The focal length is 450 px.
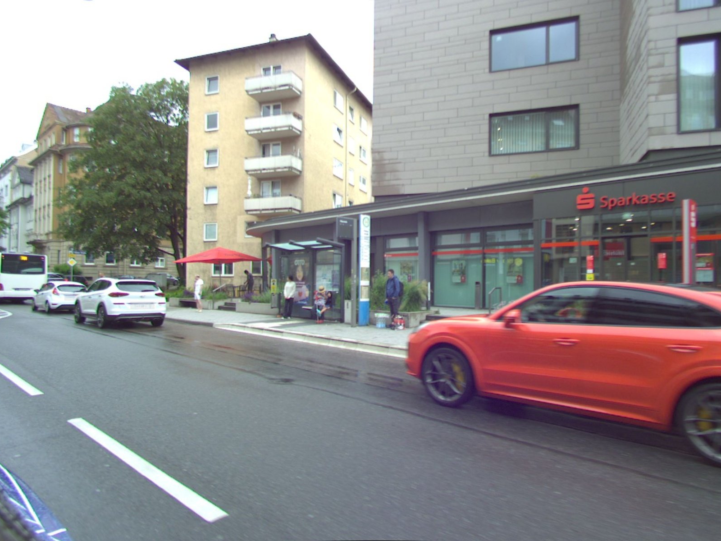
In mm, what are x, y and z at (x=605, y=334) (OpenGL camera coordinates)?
(2497, -633, -4494)

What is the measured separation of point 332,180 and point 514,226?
22115 millimetres

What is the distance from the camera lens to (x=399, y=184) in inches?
794

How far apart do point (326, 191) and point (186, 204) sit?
39.8 ft

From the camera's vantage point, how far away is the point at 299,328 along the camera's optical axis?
45.0 feet

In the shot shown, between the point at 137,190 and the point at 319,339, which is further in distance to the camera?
the point at 137,190

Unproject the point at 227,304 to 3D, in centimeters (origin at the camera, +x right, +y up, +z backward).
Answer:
(-659, -167, -2255)

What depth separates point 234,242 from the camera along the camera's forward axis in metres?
33.4

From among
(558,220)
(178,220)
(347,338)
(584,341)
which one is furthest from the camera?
(178,220)

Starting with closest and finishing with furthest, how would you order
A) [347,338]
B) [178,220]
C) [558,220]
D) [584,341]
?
[584,341]
[347,338]
[558,220]
[178,220]

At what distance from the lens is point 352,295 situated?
14.0 m

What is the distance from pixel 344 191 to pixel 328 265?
23222 millimetres

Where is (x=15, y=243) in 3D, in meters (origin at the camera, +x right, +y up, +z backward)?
(-48.75, 3.74, -65.39)

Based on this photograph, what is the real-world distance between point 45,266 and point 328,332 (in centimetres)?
2307

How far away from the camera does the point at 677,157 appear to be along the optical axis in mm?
12282

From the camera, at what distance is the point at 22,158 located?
7294cm

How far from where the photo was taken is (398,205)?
1810 cm

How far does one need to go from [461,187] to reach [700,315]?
1565 centimetres

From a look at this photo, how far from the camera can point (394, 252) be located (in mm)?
20321

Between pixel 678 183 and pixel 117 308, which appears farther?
pixel 117 308

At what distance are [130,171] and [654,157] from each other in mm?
33904

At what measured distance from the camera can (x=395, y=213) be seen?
19.1 meters
